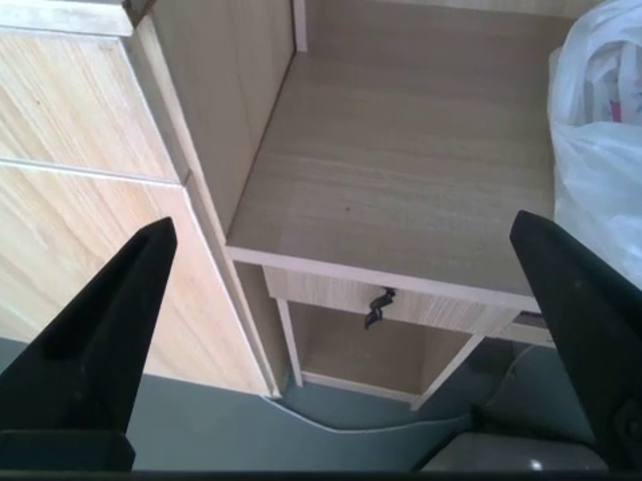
Query: Which is nearer in depth, the surface at 84,138 or the surface at 349,36?
Result: Should be the surface at 84,138.
Query: Camera-wise, the surface at 52,400 or the surface at 50,84, which is closer?
Result: That's the surface at 52,400.
Query: Taking depth into account, what's the distance between the surface at 579,191 and the surface at 50,84, in cm?
Result: It's about 45.3 cm.
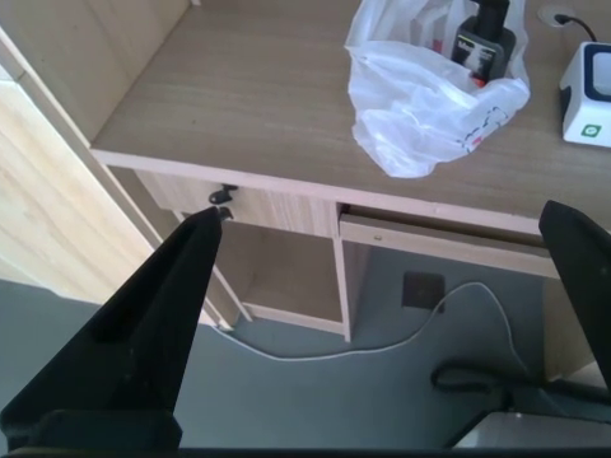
Query: Which is nearer in depth, the surface at 238,360 or the surface at 419,169?
Result: Should be the surface at 419,169.
Query: Camera-wise, the surface at 379,307 or the surface at 68,372, which is closer?
Result: That's the surface at 68,372.
Query: Taking depth into account, what's the distance between the surface at 419,169 and the surface at 68,372, in cm?
Result: It's about 41.4 cm.
